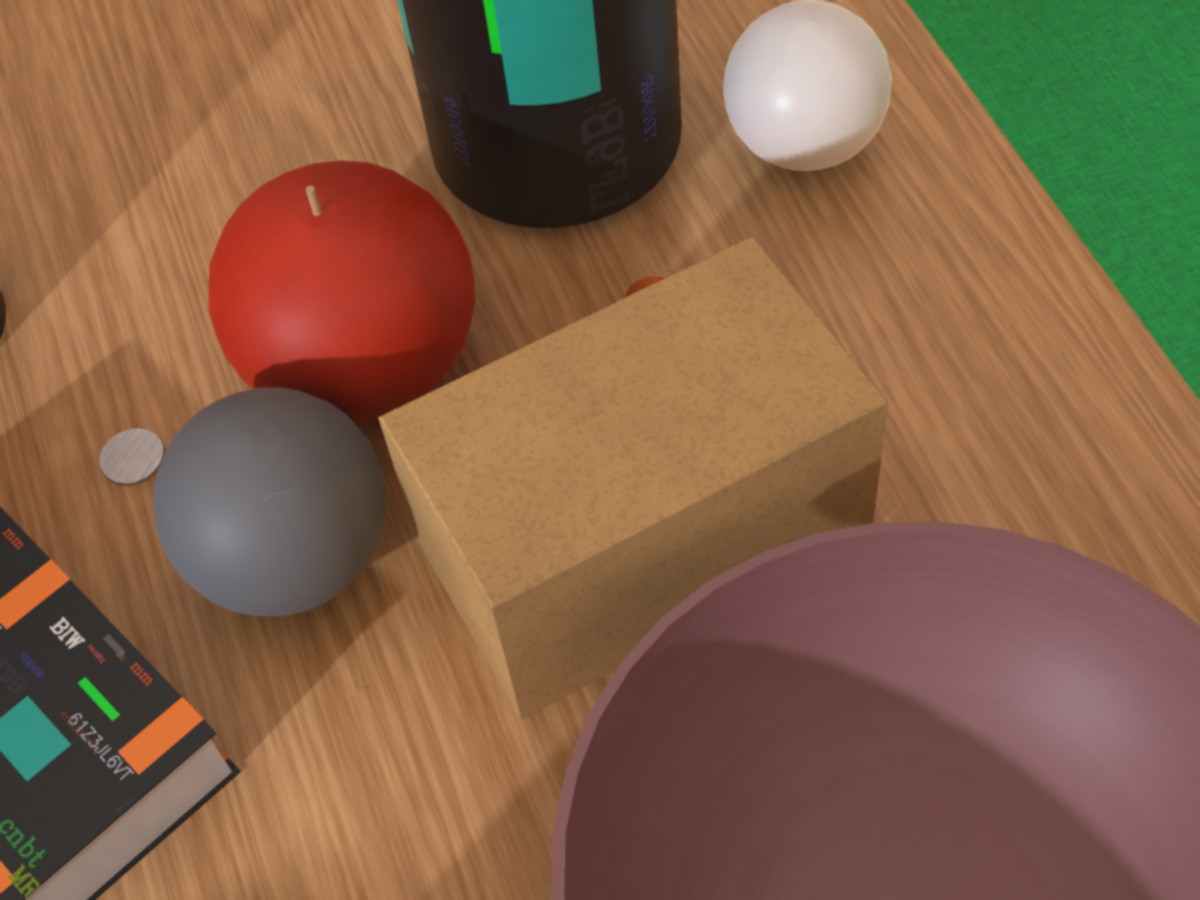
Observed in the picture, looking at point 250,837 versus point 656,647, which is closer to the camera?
point 656,647

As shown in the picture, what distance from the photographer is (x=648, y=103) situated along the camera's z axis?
555 millimetres

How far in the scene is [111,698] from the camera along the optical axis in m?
0.47

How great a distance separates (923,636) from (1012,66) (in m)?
1.39

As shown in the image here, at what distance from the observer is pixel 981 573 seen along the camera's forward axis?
0.45m

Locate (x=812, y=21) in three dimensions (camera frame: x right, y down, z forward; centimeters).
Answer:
(6.9, -14.0, 55.5)

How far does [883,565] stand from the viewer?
45.5 centimetres

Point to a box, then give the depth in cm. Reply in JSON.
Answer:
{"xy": [634, 465], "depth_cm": 45.1}

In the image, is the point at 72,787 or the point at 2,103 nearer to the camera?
the point at 72,787

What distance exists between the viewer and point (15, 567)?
0.50 meters

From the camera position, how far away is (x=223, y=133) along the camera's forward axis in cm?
62.6

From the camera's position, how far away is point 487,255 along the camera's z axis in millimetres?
585

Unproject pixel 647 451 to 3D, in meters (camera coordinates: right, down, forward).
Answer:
(0.013, 0.000, 0.453)

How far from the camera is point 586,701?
49.2 cm

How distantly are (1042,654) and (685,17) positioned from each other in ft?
0.98

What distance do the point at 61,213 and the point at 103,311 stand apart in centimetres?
5.1

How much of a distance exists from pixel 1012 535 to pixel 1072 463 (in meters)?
0.09

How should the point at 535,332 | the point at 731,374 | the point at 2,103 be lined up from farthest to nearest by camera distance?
the point at 2,103
the point at 535,332
the point at 731,374
